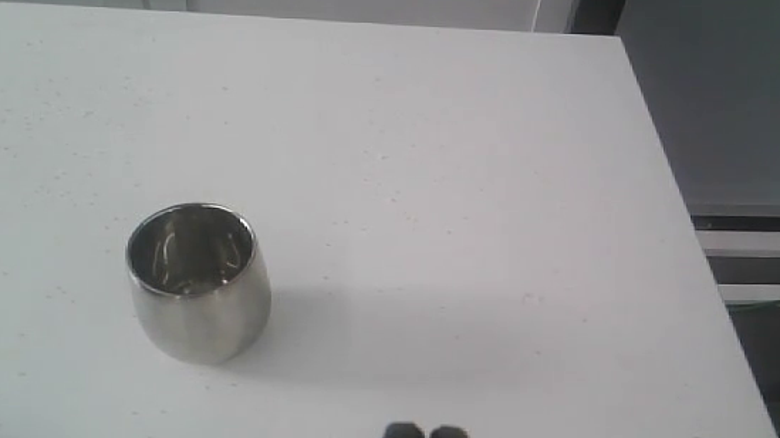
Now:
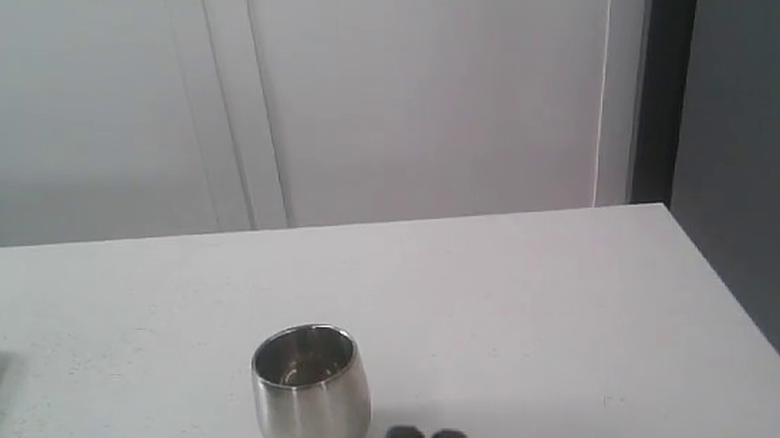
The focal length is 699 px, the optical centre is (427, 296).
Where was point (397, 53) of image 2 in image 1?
out of view
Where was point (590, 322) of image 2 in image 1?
[520, 194]
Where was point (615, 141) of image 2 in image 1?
out of view
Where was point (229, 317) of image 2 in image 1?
[101, 139]
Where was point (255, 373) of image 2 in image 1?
[129, 270]
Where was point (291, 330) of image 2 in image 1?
[176, 209]
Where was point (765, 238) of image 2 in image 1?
[707, 60]
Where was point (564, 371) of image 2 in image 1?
[486, 258]
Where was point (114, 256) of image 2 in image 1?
out of view
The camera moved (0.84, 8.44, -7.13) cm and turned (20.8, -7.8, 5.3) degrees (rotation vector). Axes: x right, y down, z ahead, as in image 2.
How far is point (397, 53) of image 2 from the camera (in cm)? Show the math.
Same point in image 1: out of view, so can't triangulate
Depth ≈ 108.5 cm
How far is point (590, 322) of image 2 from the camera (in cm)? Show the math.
Same point in image 1: (520, 194)
Lens distortion: small
Without the rotation = (520, 194) rotated by (-20.8, 7.8, -5.3) degrees = (624, 438)
Disparity in y = 438 − 322 = 116 px
Pixels from centre = 438 − 296 = 142 px
Depth = (focal length × move down − pixels from centre × move ahead) / disparity = (699 × 8.44 − 142 × (-7.13)) / 116 = (5899.56 − (-1012.46)) / 116 = 6912.02 / 116 = 59.6 cm
